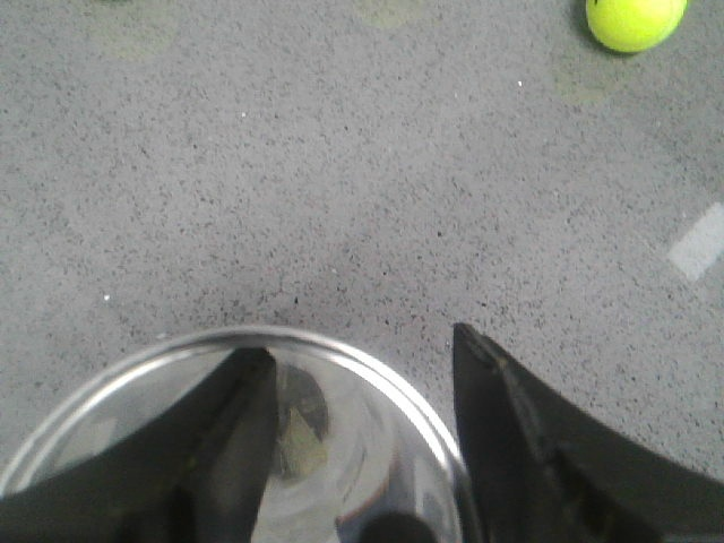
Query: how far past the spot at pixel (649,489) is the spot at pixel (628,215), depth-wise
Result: 30.5 centimetres
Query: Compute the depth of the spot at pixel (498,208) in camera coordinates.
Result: 35.8 centimetres
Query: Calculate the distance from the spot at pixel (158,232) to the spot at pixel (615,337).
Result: 27.6 centimetres
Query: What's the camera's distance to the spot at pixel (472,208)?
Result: 35.5 centimetres
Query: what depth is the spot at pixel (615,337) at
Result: 33.6 centimetres
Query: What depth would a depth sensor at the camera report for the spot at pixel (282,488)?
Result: 27.7 centimetres
